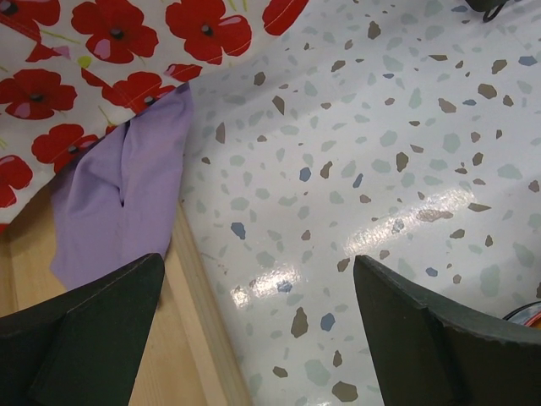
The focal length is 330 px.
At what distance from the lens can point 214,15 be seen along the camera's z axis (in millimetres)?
240

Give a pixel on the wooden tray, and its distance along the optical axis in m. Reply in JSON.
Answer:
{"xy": [194, 337], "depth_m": 0.267}

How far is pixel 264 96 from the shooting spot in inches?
14.92

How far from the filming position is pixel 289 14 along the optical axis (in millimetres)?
247

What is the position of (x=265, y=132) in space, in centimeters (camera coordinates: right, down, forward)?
(-1.2, -8.1, 36.6)

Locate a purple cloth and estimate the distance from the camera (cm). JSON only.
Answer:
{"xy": [127, 194], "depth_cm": 30.2}

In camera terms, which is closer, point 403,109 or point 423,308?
point 423,308

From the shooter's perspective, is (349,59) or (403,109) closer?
(403,109)

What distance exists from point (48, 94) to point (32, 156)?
77 mm

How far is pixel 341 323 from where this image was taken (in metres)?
0.294

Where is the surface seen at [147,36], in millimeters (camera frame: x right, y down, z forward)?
(-104, -137, 265)

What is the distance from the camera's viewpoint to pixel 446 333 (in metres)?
0.070

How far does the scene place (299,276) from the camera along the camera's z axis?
1.030 ft

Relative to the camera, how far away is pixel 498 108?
31.6 cm

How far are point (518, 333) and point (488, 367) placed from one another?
0.048ft

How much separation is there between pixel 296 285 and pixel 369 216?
0.096m

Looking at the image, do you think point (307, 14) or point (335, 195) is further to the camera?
point (307, 14)

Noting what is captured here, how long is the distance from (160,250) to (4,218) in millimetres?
194

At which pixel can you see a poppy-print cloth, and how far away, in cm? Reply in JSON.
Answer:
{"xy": [101, 51], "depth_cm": 27.3}

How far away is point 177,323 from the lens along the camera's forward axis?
1.058 feet
